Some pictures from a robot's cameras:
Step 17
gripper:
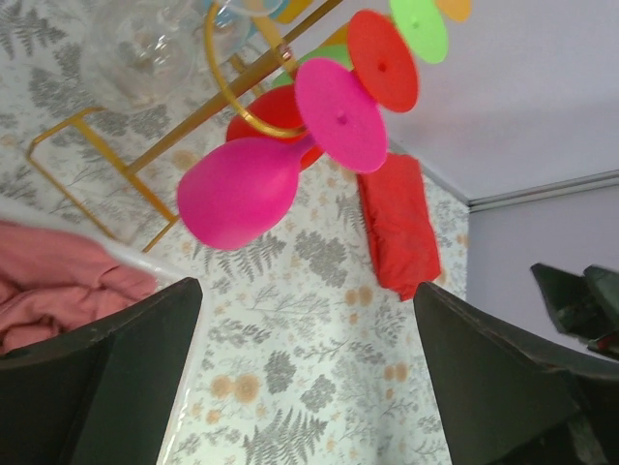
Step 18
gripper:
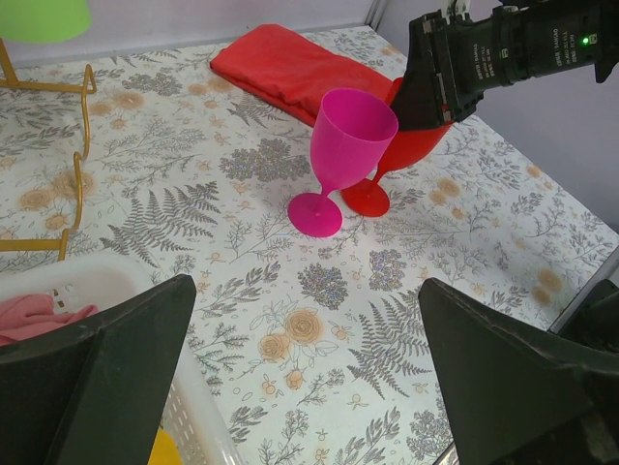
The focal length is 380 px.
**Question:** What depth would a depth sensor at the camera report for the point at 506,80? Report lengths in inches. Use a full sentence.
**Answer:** Measured from the camera, the point at 506,80 is 12.8 inches away.

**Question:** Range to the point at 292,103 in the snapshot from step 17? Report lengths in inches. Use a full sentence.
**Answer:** The distance from the camera to the point at 292,103 in the snapshot from step 17 is 12.3 inches.

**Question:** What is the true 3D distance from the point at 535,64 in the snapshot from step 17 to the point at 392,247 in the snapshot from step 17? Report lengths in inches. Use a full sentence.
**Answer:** Going straight from the point at 535,64 in the snapshot from step 17 to the point at 392,247 in the snapshot from step 17 covers 15.2 inches.

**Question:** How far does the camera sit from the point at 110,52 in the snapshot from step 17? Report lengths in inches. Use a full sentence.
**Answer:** The estimated depth of the point at 110,52 in the snapshot from step 17 from the camera is 9.4 inches.

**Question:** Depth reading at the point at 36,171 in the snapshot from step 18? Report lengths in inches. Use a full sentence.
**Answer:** The distance from the camera to the point at 36,171 in the snapshot from step 18 is 17.0 inches.

